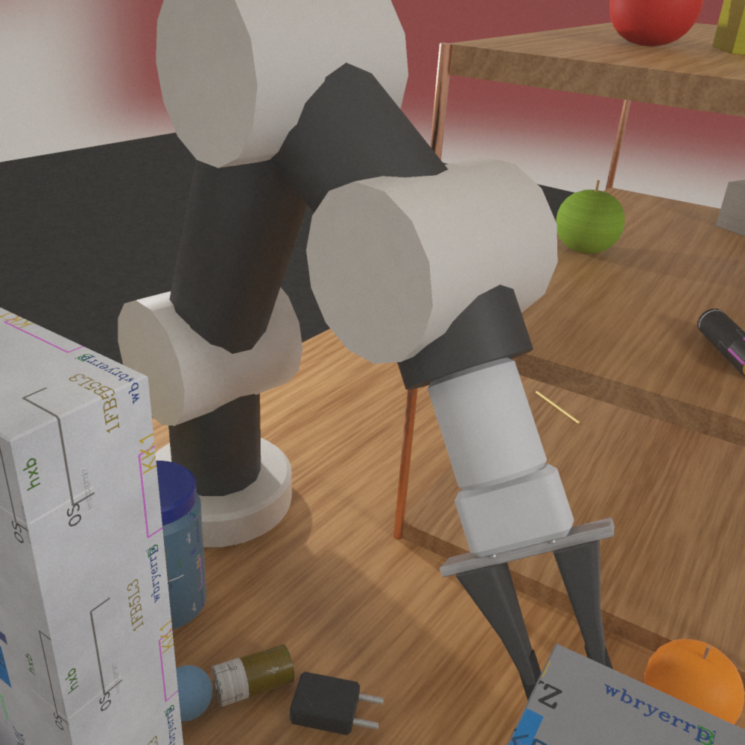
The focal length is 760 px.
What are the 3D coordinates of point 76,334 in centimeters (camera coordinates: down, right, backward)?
(-14.1, -108.8, -279.4)

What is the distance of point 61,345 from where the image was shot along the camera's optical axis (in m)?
0.288

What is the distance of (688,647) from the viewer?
0.499 meters

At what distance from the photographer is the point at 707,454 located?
2.519 ft

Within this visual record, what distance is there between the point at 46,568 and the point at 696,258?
0.643 m

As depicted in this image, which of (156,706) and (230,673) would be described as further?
(230,673)

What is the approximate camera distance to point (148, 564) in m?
0.307

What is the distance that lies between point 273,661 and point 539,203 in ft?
1.109

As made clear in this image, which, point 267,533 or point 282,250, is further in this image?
point 267,533

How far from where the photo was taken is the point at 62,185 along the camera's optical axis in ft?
14.485

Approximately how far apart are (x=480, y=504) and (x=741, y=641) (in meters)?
0.277

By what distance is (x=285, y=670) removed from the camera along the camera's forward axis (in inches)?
19.93

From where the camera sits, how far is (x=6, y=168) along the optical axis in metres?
4.644

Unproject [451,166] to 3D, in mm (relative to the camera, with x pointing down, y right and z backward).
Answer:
(-118, 45, -435)

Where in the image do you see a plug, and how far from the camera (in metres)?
[329,704], 0.489 metres

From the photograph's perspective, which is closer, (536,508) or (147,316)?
(536,508)

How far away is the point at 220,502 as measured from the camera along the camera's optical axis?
0.630 metres

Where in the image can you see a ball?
(193, 691)

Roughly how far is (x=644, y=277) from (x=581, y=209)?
0.082 metres
